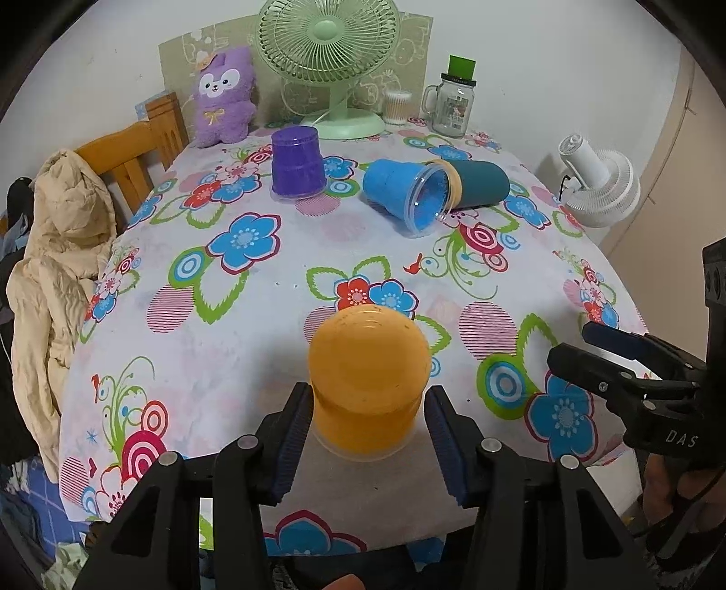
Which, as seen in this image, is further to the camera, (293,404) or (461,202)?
(461,202)

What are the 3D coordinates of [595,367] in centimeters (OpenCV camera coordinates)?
(11.6, 2.6, 10.4)

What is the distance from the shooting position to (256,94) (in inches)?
17.01

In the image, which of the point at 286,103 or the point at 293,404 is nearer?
the point at 293,404

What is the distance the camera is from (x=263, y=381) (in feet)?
0.617

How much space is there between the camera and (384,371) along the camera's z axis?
0.382 feet

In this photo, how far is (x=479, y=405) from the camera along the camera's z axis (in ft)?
0.605

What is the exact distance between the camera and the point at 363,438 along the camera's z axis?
0.125 meters

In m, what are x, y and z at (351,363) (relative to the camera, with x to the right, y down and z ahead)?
(-0.006, 0.020, 0.119)

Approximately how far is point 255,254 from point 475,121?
2.226 ft

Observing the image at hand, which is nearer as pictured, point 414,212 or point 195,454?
point 195,454

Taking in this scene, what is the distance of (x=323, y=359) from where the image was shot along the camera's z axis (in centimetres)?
12.1

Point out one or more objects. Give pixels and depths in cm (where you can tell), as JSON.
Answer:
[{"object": "jacket", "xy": [55, 268]}, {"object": "teal tumbler", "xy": [477, 184], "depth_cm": 28.1}, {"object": "green fan", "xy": [331, 59]}, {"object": "purple cup", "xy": [297, 161], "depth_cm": 26.6}, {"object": "flowered tablecloth", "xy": [236, 318], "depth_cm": 21.5}, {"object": "blue cup", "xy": [404, 193], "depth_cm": 23.9}]

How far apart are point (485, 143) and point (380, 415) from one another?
62.3cm

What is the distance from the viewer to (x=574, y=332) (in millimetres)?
223

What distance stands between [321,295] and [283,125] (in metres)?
0.493

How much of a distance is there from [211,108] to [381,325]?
21.92 inches

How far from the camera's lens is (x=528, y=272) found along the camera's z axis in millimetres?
263
